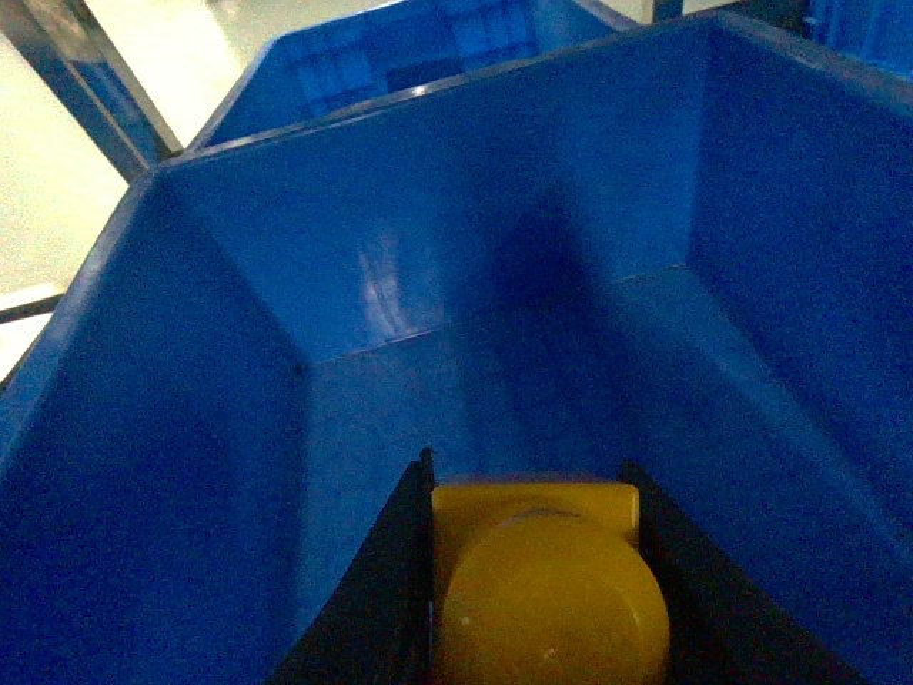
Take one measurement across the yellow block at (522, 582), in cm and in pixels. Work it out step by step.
Real size: about 2.8 cm
Edges: (434, 582), (656, 582)
Size in the image = 656 - 434 = 222 px
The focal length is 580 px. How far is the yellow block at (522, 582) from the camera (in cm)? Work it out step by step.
Depth = focal length * real size / size in the image = 580 * 2.8 / 222 = 7.3 cm
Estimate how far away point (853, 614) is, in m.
0.249
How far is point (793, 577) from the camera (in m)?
0.264
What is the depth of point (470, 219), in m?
0.386
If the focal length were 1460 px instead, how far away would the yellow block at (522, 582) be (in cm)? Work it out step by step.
Depth = focal length * real size / size in the image = 1460 * 2.8 / 222 = 18.4 cm
